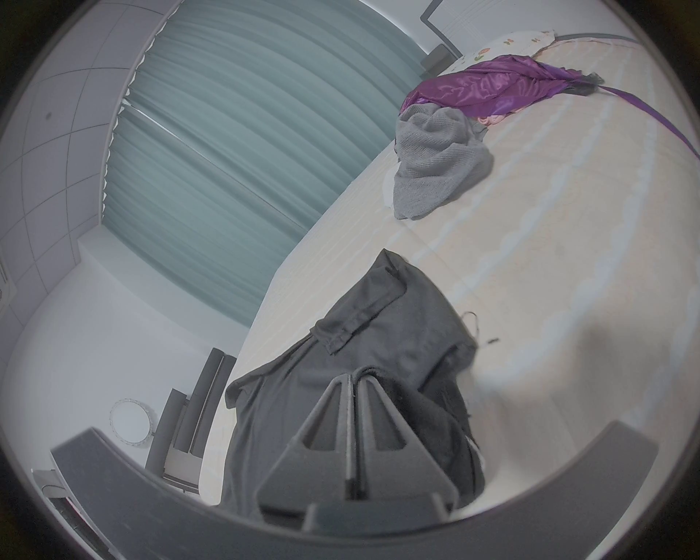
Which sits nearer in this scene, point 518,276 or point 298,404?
point 518,276

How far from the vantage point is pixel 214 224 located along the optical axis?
1480 mm

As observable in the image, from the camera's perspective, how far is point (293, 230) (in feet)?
5.121

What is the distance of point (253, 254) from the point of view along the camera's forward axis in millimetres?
1688

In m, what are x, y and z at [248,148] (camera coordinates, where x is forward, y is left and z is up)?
(1.140, 0.766, 0.992)

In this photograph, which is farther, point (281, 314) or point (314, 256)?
point (314, 256)

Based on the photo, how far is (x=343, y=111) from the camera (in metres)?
1.032

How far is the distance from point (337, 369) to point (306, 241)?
91.8 cm

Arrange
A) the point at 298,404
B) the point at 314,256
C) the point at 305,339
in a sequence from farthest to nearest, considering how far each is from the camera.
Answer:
the point at 314,256
the point at 305,339
the point at 298,404

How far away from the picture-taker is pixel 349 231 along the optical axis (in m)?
0.490

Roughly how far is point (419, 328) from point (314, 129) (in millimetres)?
1492

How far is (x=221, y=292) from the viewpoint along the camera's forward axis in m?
1.957

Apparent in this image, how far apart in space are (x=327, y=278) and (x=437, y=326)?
304 mm

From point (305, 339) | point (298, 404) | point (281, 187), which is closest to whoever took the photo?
point (298, 404)

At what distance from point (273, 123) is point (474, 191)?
1501mm

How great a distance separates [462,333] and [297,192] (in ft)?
5.026

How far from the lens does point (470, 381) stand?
10.4cm

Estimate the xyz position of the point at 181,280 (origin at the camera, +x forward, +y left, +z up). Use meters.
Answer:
(1.837, 2.060, -0.001)

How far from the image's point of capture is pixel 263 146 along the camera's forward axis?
1141mm

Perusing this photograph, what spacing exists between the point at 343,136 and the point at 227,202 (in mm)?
1090

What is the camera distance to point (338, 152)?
120.9cm

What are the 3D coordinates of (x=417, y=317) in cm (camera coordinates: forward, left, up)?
(16.4, -6.2, -3.4)

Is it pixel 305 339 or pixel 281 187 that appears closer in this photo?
pixel 305 339
